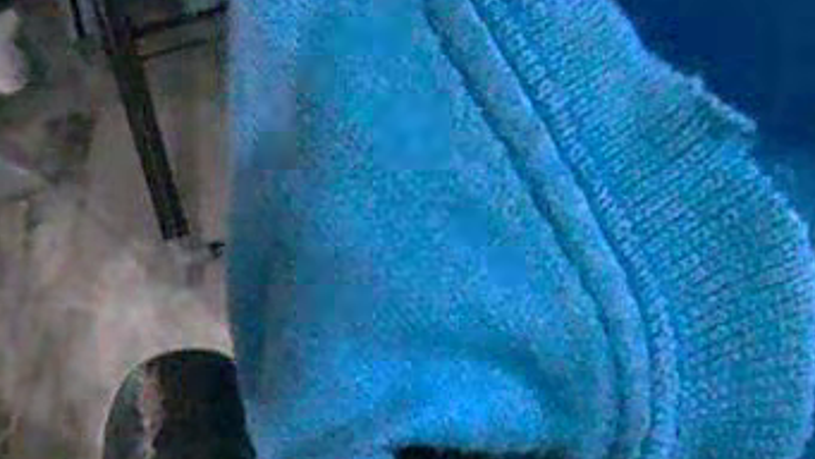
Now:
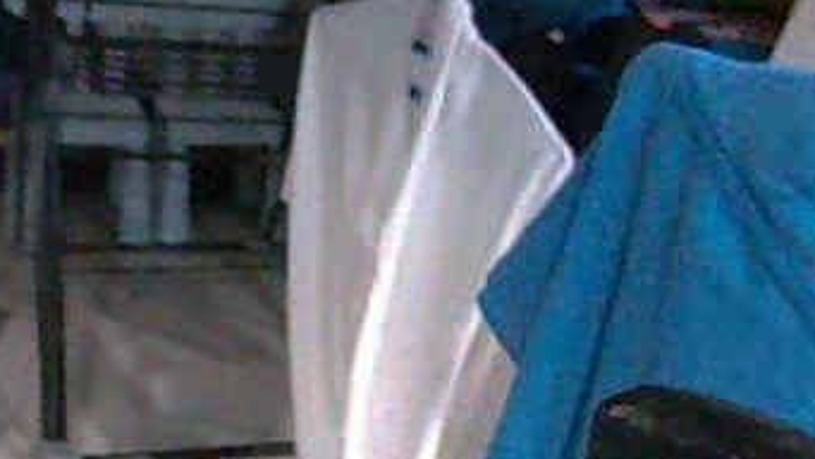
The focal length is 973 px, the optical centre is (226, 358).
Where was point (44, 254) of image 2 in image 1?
[114, 45]
